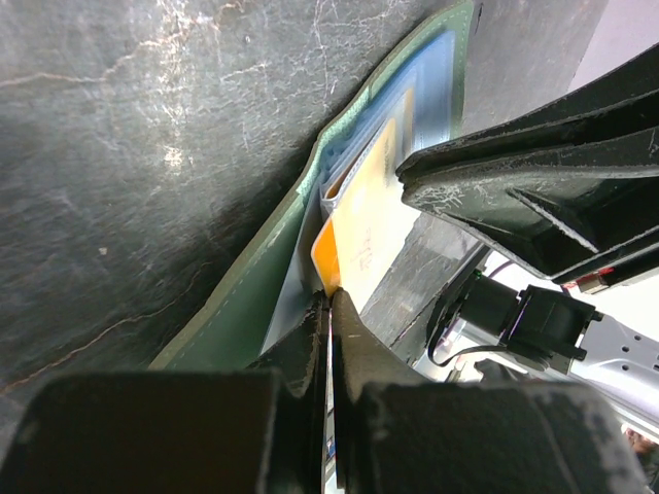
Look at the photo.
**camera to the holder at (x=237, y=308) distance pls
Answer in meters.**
Estimated at 0.108 meters.

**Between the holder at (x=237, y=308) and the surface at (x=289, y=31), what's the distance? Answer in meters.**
Estimated: 0.069 meters.

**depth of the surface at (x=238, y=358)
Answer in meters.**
About 0.115 meters.

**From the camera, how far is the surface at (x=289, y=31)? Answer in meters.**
I'd estimate 0.090 meters.

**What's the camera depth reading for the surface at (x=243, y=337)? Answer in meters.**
Somewhere near 0.114 meters.

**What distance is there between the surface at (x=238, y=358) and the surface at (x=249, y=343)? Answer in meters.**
I get 0.005 meters.

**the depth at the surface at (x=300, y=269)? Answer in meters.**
0.126 meters.

